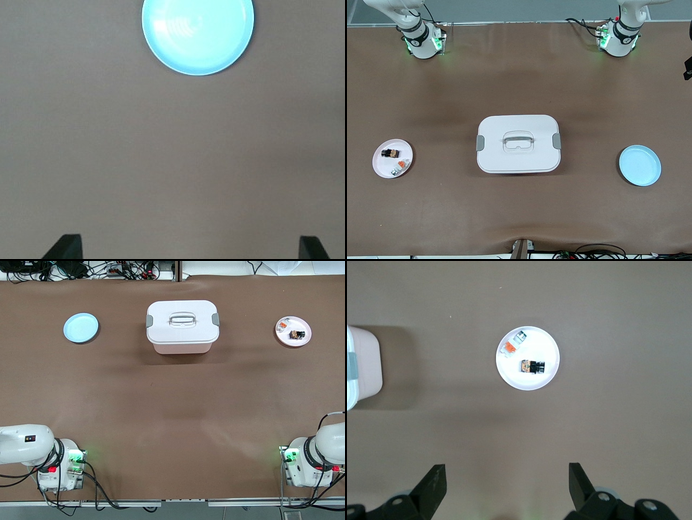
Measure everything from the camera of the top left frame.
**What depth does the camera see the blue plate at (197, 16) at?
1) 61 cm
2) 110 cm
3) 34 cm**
1) 61 cm

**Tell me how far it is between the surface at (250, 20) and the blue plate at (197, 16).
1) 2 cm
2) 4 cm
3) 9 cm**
3) 9 cm

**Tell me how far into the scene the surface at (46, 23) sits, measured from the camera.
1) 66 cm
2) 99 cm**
1) 66 cm

